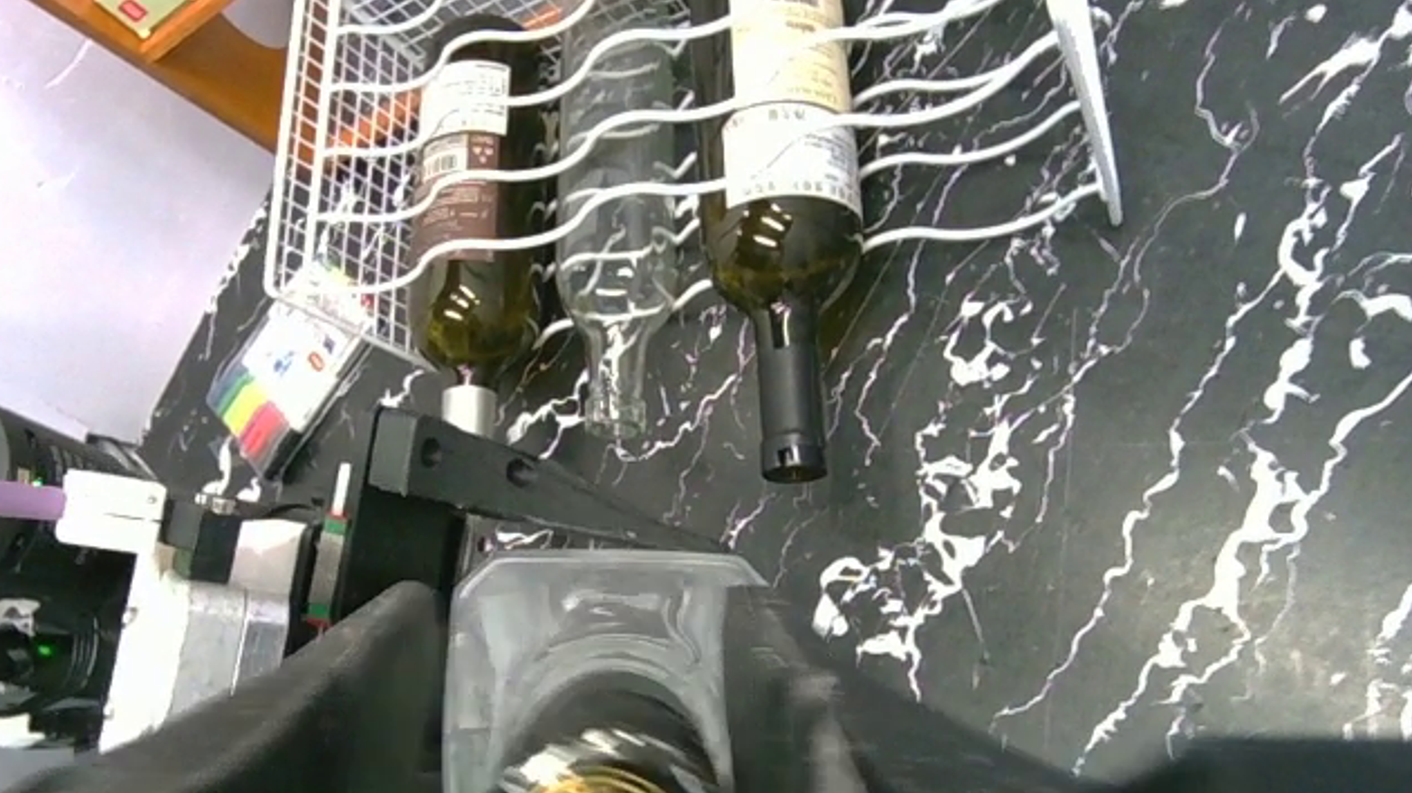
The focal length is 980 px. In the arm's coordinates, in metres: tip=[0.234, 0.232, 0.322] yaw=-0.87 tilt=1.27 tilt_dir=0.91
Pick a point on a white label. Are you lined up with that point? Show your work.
White label: at (785, 160)
Going straight down, the gripper lands at: (1012, 738)
Gap right in the picture ~ -0.045 m
Gap up in the picture ~ 0.240 m
Picture right, in the arm's axes = (cos(yaw), sin(yaw)) = (cos(-0.87), sin(-0.87)) = (0.645, -0.764)
Picture up, in the arm's axes = (-sin(yaw), cos(yaw)) = (0.764, 0.645)
Move = gap right * picture right + gap up * picture up = -0.045 * (0.645, -0.764) + 0.240 * (0.764, 0.645) = (0.154, 0.189) m
New position = tip + move = (0.234, 0.232) + (0.154, 0.189) = (0.388, 0.421) m
Distance to move = sqrt(0.154**2 + 0.189**2) = 0.244 m
Lined up (within 0.02 m)? 0.244 >= 0.02, so no
